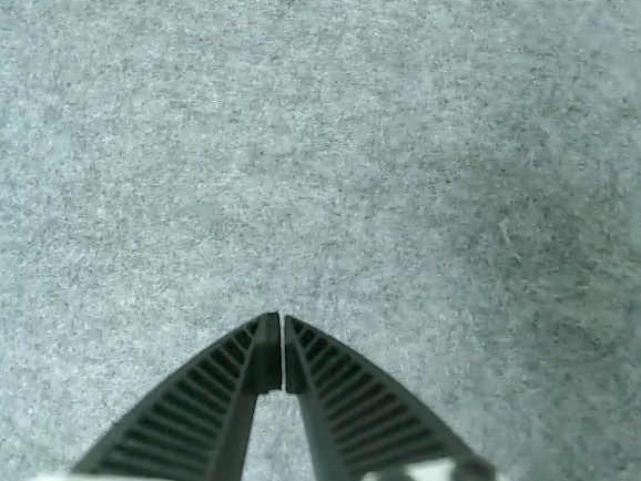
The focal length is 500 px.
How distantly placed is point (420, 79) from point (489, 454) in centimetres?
21.5

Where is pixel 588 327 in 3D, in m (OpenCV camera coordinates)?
(0.147, 0.048, 0.279)

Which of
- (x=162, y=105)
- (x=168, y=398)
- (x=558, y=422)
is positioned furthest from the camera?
(x=162, y=105)

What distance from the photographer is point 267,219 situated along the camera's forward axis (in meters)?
0.29

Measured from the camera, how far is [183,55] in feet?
1.00

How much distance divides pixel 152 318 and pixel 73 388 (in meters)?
0.06

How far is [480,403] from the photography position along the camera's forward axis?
0.28m

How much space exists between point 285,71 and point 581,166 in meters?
0.18

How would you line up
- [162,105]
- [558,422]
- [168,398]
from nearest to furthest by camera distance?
[168,398]
[558,422]
[162,105]

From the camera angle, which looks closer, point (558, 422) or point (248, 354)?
point (248, 354)

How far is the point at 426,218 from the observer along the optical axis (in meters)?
0.29

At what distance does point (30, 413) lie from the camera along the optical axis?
0.29 meters

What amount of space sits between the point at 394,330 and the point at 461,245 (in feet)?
0.20

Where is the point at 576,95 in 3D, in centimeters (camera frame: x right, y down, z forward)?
(14.5, -8.2, 28.9)

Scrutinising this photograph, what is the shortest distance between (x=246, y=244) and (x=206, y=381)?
19.3 cm

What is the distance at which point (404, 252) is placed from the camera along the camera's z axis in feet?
0.94

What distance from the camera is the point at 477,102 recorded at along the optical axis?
11.50 inches

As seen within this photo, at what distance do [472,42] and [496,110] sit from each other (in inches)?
1.67

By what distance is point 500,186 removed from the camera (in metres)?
0.29

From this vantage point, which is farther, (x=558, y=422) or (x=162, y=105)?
(x=162, y=105)

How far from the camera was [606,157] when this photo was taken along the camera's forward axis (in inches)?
11.24

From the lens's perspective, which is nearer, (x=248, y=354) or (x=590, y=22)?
(x=248, y=354)

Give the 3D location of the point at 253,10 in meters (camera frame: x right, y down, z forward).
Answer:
(-0.041, -0.140, 0.304)
